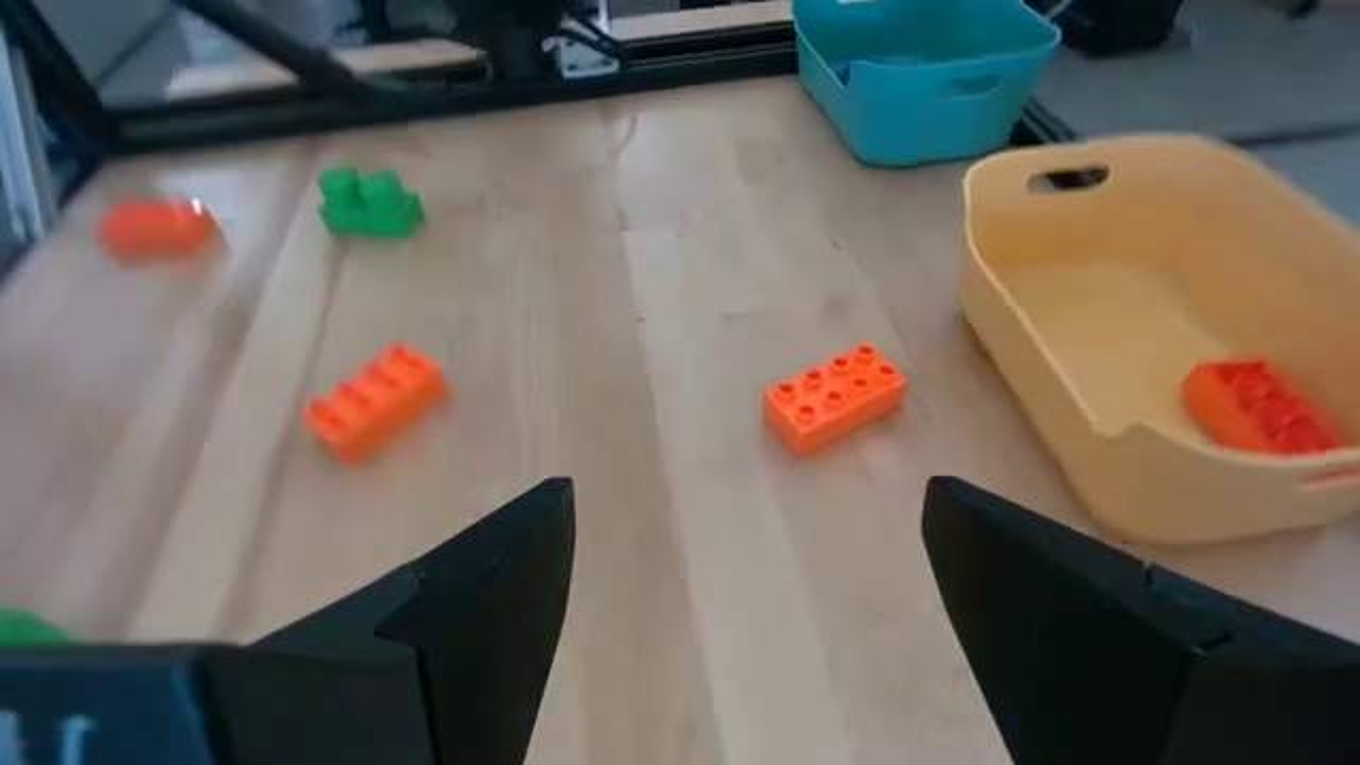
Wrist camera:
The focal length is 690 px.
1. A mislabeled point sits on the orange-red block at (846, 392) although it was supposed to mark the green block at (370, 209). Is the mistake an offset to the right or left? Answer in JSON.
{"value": "right"}
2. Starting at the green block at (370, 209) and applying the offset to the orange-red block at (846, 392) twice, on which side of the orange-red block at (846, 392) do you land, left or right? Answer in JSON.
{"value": "right"}
